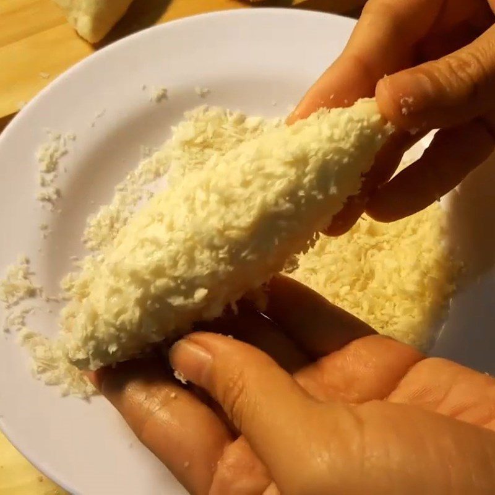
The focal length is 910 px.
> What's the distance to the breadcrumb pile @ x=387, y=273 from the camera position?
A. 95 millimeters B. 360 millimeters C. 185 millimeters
B
